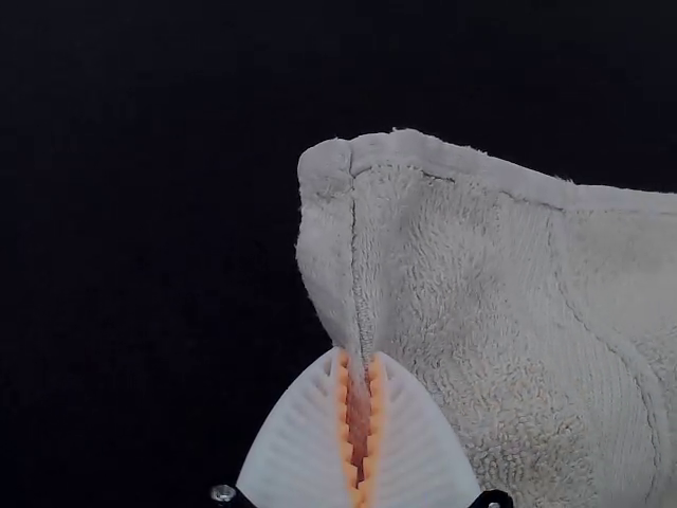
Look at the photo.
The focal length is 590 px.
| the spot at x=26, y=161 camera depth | 23 centimeters. |
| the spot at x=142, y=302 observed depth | 20 centimeters. |
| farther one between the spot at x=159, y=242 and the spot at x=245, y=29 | The spot at x=245, y=29. |
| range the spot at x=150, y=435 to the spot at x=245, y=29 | 23 centimeters. |
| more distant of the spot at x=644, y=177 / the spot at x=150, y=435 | The spot at x=644, y=177. |
